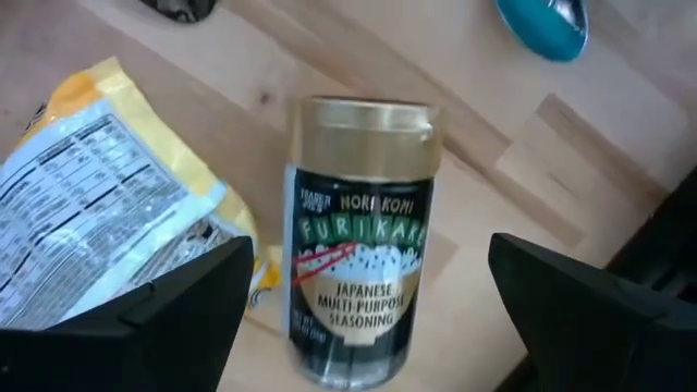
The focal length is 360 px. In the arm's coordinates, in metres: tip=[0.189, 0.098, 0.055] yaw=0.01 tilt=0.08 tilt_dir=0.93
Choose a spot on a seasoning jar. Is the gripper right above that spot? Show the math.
Seasoning jar: at (359, 261)
Spot straight below the gripper: (376, 237)
Error right in the image ≈ -0.005 m
Error up in the image ≈ -0.009 m
Image right, in the arm's axes = (cos(yaw), sin(yaw)) = (cos(0.01), sin(0.01)) = (1.000, 0.010)
Image up, in the arm's axes = (-sin(yaw), cos(yaw)) = (-0.010, 1.000)
Move = error right × image right + error up × image up = -0.005 × (1.000, 0.010) + (-0.009) × (-0.010, 1.000) = (-0.005, -0.009) m
Goal = tip + move = (0.189, 0.098) + (-0.005, -0.009) = (0.184, 0.089) m
Length of the move = √((-0.005)² + (-0.009)²) = 0.010 m
Lined up (within 0.02 m)? 0.010 < 0.02, so yes
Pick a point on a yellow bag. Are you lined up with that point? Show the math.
Yellow bag: at (108, 228)
Spot straight below the gripper: (376, 237)
Error right in the image ≈ -0.101 m
Error up in the image ≈ -0.003 m
Image right, in the arm's axes = (cos(yaw), sin(yaw)) = (cos(0.01), sin(0.01)) = (1.000, 0.010)
Image up, in the arm's axes = (-sin(yaw), cos(yaw)) = (-0.010, 1.000)
Move = error right × image right + error up × image up = -0.101 × (1.000, 0.010) + (-0.003) × (-0.010, 1.000) = (-0.101, -0.004) m
Goal = tip + move = (0.189, 0.098) + (-0.101, -0.004) = (0.088, 0.094) m
Length of the move = √((-0.101)² + (-0.004)²) = 0.101 m
Lined up (within 0.02 m)? 0.101 ≥ 0.02, so no
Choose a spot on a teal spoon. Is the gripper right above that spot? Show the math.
Teal spoon: at (546, 26)
Spot straight below the gripper: (376, 237)
Error right in the image ≈ 0.070 m
Error up in the image ≈ 0.072 m
Image right, in the arm's axes = (cos(yaw), sin(yaw)) = (cos(0.01), sin(0.01)) = (1.000, 0.010)
Image up, in the arm's axes = (-sin(yaw), cos(yaw)) = (-0.010, 1.000)
Move = error right × image right + error up × image up = 0.070 × (1.000, 0.010) + 0.072 × (-0.010, 1.000) = (0.069, 0.073) m
Goal = tip + move = (0.189, 0.098) + (0.069, 0.073) = (0.258, 0.171) m
Length of the move = √(0.069² + 0.073²) = 0.100 m
Lined up (within 0.02 m)? 0.100 ≥ 0.02, so no
